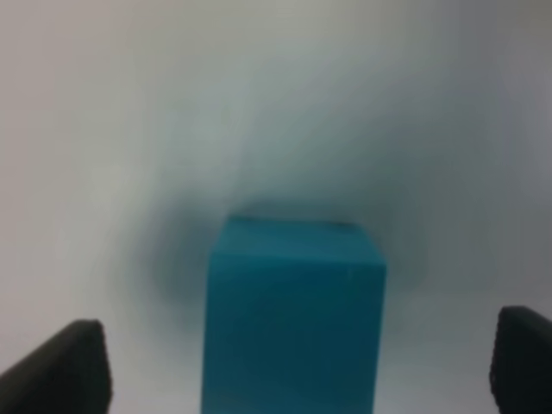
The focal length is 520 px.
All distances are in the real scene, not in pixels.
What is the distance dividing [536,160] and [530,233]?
0.070ft

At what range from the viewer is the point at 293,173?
0.150 meters

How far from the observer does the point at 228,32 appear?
143 mm

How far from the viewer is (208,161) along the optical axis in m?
0.149

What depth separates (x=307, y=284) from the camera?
11.4 cm

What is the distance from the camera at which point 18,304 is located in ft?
0.499

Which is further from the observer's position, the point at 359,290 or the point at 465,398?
the point at 465,398

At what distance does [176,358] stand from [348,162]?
7.7cm

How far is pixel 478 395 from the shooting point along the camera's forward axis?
16.5 cm

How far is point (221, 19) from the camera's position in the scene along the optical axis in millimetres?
142

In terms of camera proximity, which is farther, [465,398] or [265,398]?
[465,398]

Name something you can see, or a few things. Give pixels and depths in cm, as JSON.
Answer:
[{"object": "blue cube", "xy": [292, 320], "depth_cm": 11.5}]

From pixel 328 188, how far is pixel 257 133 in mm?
26

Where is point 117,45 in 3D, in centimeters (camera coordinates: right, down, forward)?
(-4.3, -4.4, 14.2)

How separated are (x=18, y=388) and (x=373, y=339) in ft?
0.229

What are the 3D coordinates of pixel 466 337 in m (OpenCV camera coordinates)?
(0.057, 0.040, 0.161)

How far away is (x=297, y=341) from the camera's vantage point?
0.380 feet

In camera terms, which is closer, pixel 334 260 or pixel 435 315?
pixel 334 260
